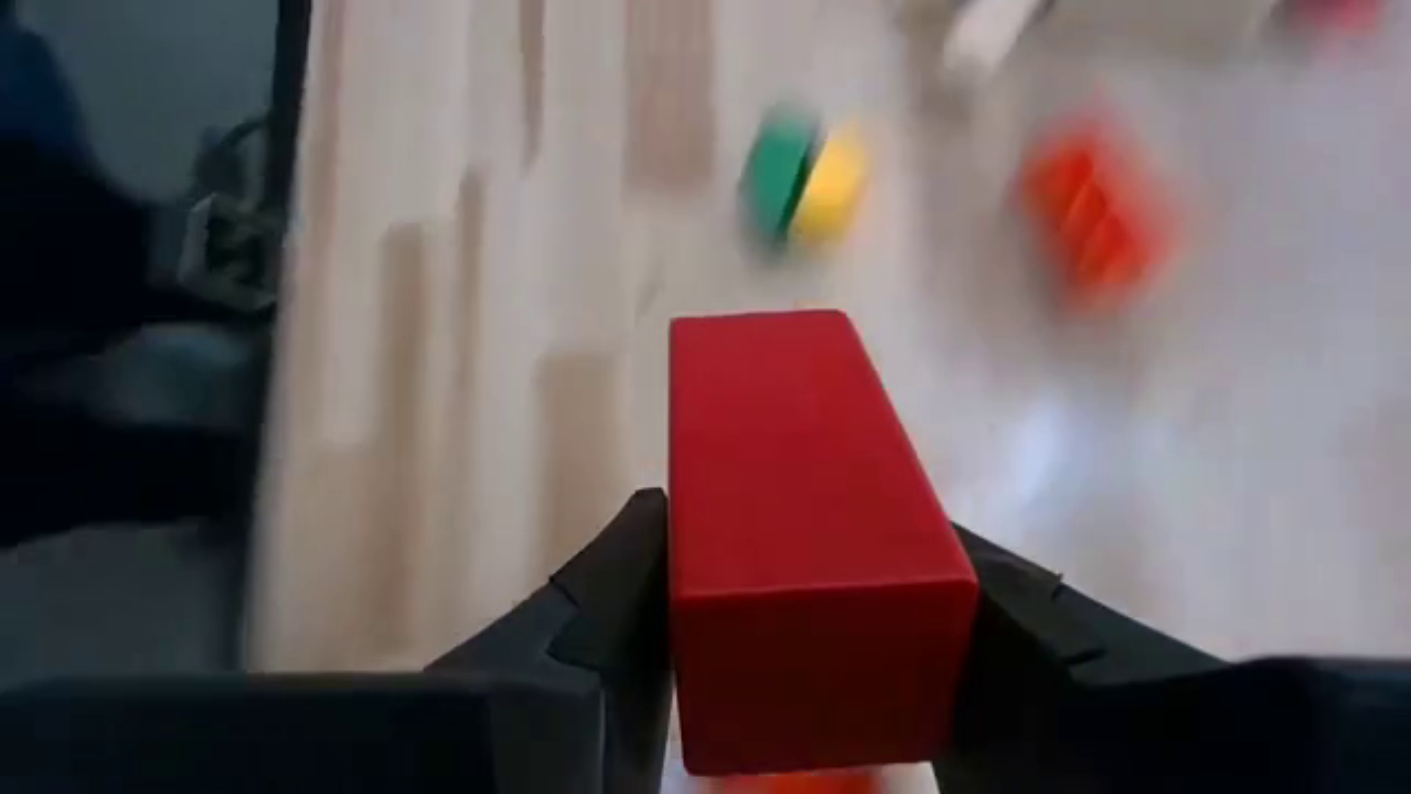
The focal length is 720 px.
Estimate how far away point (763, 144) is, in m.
0.304
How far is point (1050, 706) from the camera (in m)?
0.064
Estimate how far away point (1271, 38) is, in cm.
30.3
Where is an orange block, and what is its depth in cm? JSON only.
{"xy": [1090, 197], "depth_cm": 28.7}
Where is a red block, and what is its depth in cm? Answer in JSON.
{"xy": [825, 592], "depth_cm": 6.9}
